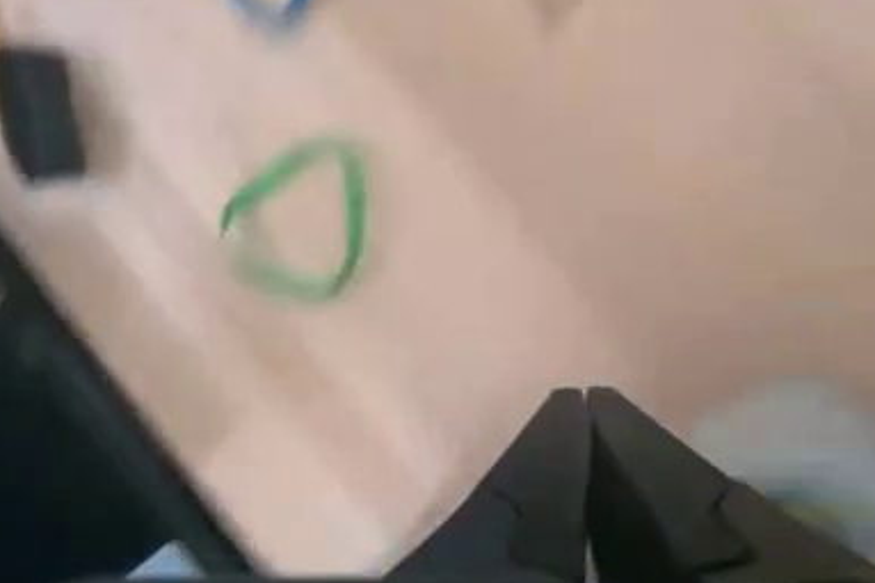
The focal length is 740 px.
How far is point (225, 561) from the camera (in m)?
0.314
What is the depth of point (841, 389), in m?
0.200
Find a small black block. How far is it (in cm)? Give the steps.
Location: (35, 83)
Endpoints: (24, 47), (50, 177)
Size in pixels = sqrt((50 - 24)^2 + (177 - 47)^2) = 133 px
Real size ≈ 4.9 cm
Depth = focal length * real size / size in pixels = 740 * 4.9 / 133 = 27.3 cm
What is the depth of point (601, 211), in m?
0.216
